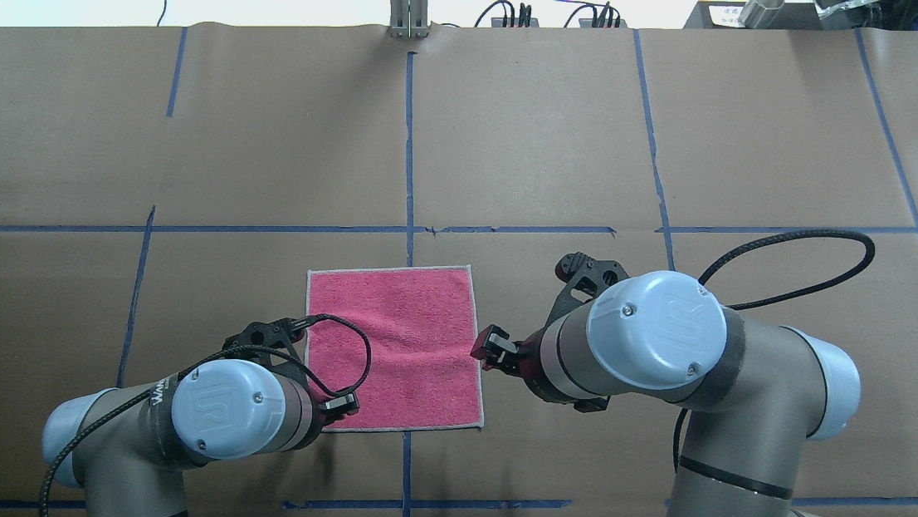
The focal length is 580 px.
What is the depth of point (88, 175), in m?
0.930
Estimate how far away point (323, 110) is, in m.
0.976
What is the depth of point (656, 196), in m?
0.926
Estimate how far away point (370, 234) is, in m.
0.892
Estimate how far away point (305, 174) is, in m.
0.934
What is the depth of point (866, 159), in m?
0.951
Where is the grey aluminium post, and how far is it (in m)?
(408, 18), 0.989 m
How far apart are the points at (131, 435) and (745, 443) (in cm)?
45.6
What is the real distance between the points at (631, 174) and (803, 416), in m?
0.614
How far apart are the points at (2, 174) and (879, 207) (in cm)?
139.7
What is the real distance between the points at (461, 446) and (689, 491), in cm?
40.3
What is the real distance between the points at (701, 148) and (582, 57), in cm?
26.0
